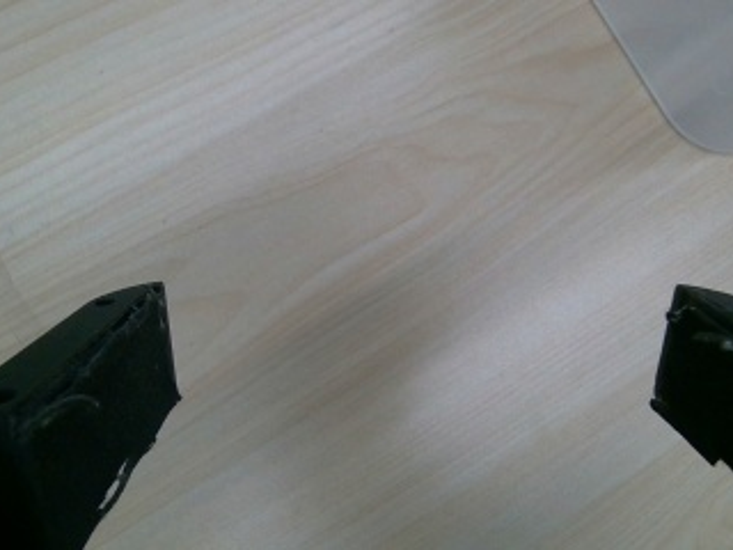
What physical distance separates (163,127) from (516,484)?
0.181m

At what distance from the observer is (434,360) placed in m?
0.180

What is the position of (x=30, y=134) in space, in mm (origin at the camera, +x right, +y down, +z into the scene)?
(-119, -50, 175)

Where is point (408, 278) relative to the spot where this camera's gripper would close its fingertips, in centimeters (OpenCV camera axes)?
(0.5, -0.6, 6.7)

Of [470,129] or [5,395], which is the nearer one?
[5,395]

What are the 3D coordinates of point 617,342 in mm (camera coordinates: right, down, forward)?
(94, 25, 185)

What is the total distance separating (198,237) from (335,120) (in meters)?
0.065

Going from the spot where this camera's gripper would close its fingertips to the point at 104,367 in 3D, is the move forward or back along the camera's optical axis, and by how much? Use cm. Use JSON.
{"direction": "back", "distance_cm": 4.3}

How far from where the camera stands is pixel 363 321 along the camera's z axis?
0.179 m

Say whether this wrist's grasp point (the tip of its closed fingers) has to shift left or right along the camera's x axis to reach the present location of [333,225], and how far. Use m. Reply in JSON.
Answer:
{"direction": "left", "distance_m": 0.022}

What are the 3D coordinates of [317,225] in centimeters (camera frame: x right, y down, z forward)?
(-1.8, -1.8, 18.0)

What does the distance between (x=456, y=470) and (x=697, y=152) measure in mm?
153

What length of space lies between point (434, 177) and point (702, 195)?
0.347 ft

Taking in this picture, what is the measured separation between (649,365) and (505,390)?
57 mm

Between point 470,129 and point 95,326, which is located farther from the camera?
point 470,129

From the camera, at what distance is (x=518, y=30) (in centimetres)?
19.0

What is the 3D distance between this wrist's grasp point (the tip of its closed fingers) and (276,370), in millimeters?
80

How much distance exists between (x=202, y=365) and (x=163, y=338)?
93 mm

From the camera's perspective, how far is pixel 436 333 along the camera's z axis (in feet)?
0.592

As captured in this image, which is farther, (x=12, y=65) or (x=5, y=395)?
(x=12, y=65)

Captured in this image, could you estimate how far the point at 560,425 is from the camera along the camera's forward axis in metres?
0.182

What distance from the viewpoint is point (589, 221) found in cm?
18.7

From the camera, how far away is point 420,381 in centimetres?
17.9

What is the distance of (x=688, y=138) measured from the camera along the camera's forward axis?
0.191 m

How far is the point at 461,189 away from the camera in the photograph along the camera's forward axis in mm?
184
